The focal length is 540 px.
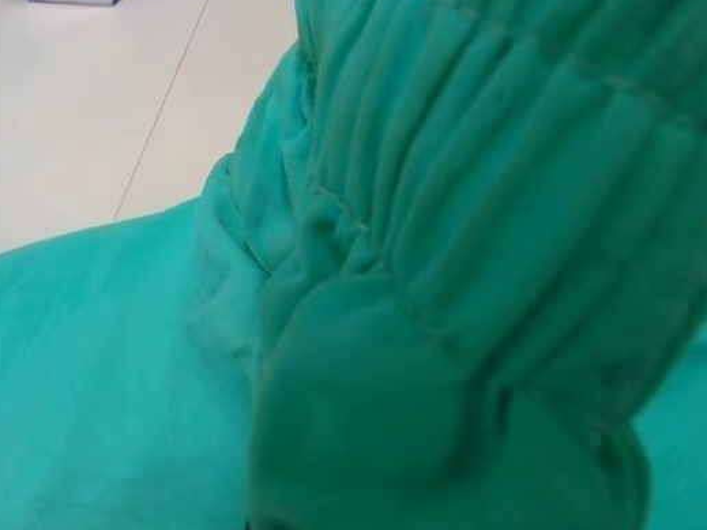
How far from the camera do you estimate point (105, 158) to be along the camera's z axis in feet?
0.907

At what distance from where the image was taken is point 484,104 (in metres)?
0.077

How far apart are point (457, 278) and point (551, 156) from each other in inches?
0.87

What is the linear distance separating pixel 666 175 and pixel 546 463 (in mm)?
44

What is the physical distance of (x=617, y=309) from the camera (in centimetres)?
7.7

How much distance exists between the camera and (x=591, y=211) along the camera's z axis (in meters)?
0.073

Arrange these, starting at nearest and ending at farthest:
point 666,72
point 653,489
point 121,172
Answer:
point 666,72
point 653,489
point 121,172

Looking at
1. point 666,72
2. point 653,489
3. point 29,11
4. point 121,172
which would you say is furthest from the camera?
point 29,11

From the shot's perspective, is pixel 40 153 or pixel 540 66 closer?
pixel 540 66

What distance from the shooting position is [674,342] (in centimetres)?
8.1

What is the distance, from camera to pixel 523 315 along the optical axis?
0.080 metres

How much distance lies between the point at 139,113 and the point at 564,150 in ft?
0.906

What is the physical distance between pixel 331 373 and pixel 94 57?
349mm

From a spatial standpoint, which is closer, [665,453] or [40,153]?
[665,453]

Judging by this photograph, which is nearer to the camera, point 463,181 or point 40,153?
point 463,181

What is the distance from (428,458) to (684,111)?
5.6cm

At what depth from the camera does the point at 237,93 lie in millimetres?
284

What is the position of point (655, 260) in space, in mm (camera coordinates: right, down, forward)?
(41, -1, 73)

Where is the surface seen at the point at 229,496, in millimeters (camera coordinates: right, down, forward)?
(-35, 65, 151)

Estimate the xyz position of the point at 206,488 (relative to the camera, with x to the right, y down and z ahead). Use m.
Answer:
(-0.043, 0.065, 0.153)

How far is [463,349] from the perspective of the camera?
3.23 inches

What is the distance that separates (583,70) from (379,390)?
2.06 inches

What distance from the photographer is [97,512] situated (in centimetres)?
15.9
